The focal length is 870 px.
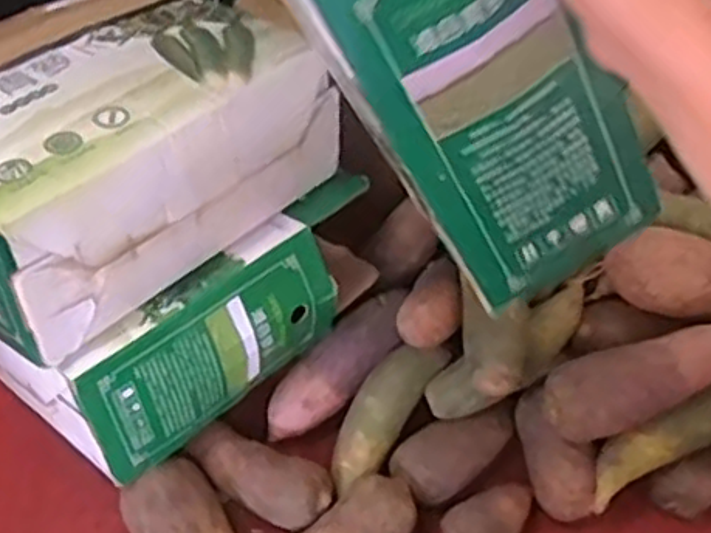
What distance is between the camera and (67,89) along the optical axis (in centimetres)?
73.0

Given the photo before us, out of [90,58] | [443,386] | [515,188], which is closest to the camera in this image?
[515,188]

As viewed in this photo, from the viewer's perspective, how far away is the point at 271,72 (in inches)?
29.71

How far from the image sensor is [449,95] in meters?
0.501

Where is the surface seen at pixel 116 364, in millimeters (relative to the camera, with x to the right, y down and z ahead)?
(-194, 80, 706)

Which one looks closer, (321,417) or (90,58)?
(90,58)

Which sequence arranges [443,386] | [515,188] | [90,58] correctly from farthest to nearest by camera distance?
[443,386] > [90,58] > [515,188]

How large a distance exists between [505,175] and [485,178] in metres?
0.013

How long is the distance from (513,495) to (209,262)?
356 mm

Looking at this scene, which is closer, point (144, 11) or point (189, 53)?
point (189, 53)

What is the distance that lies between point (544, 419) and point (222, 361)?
30.8cm

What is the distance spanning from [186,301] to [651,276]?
0.418m

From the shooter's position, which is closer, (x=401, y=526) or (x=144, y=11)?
(x=401, y=526)

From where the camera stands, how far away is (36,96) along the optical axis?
0.718 meters

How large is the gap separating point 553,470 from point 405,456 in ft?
0.463

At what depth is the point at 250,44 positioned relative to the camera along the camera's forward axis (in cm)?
78.9

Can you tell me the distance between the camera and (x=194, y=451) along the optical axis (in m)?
0.838

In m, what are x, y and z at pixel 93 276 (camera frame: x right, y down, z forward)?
(-0.199, 0.008, 0.666)

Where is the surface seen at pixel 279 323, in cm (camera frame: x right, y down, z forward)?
(-7.1, 5.3, 81.2)

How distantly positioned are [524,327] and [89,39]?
46.9cm

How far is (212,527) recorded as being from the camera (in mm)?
760

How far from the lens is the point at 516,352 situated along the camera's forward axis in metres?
0.773

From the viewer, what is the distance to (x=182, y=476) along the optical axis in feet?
2.569
